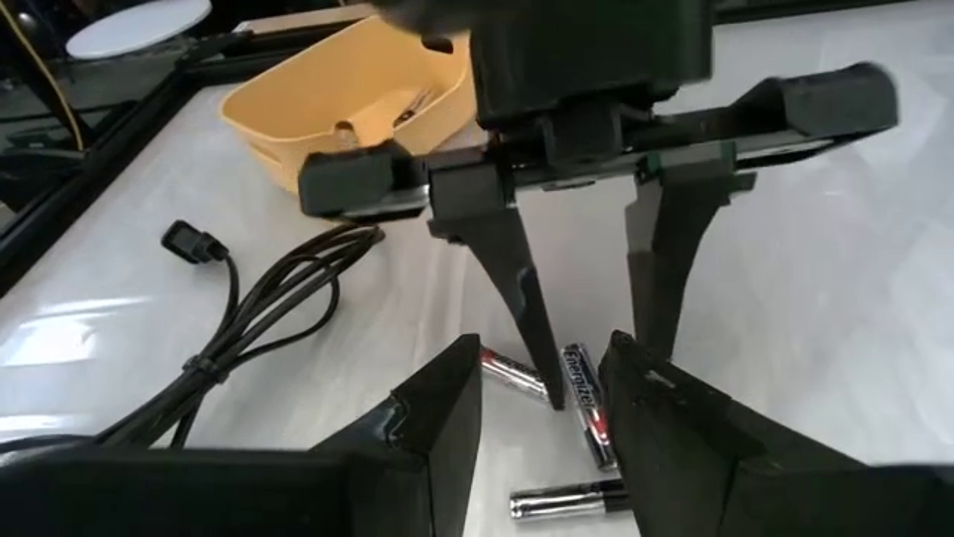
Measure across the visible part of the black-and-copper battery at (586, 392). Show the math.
Actual span ≈ 5.2 cm
Opposite edges: (571, 344), (610, 468)
Apparent span = √((610 − 571)² + (468 − 344)²) = 130 px
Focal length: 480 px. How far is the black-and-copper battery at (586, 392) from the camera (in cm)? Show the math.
Depth = focal length × actual span ÷ apparent span = 480 × 5.2 ÷ 130 = 19.2 cm
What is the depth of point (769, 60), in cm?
35.1
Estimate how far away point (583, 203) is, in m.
0.27
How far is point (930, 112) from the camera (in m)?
0.28
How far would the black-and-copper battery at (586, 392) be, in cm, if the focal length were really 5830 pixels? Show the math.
Depth = focal length × actual span ÷ apparent span = 5830 × 5.2 ÷ 130 = 233.2 cm
